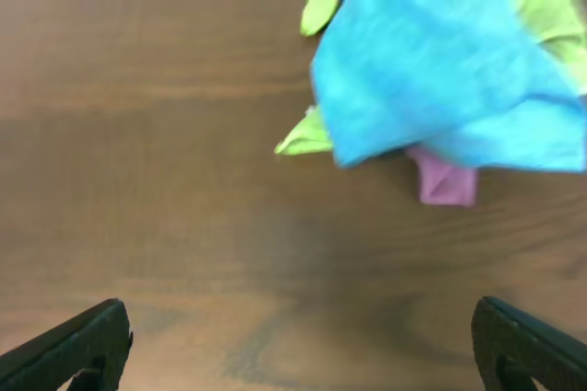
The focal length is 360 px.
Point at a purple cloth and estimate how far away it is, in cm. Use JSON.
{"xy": [447, 179], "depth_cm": 25.9}
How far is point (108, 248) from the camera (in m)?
0.253
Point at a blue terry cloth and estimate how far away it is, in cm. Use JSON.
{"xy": [435, 75], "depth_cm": 23.4}
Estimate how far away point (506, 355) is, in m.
0.076
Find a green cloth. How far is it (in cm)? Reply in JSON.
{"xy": [554, 18], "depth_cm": 24.6}
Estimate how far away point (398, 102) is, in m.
0.244
